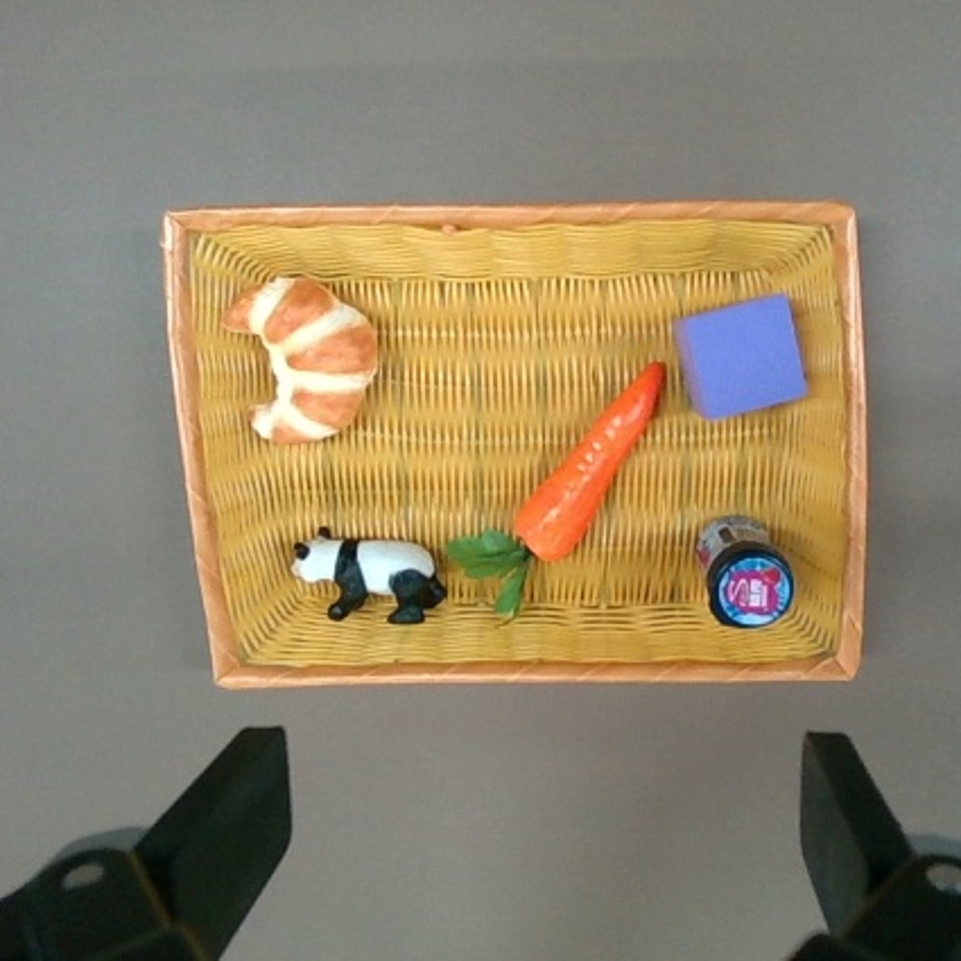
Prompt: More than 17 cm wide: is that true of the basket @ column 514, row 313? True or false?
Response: True.

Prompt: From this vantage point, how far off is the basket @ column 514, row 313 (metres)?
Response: It's about 0.558 m away.

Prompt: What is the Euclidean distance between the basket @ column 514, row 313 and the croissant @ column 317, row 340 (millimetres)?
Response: They're about 122 mm apart.

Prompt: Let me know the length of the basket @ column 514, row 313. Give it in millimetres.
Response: Estimated 397 mm.

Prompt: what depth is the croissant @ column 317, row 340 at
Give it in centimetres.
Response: It's 51.3 cm away.

